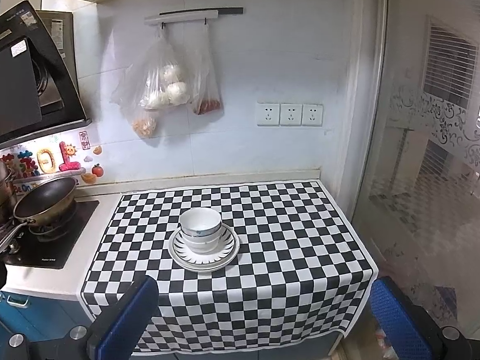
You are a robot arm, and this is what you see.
Input: Before I pick it up, is the white bowl at (199, 220) wider than 5 cm?
Output: Yes.
Input: Guess how far the white bowl at (199, 220) is from the lens. Reply in plain English.
Output: Approximately 74.7 cm.
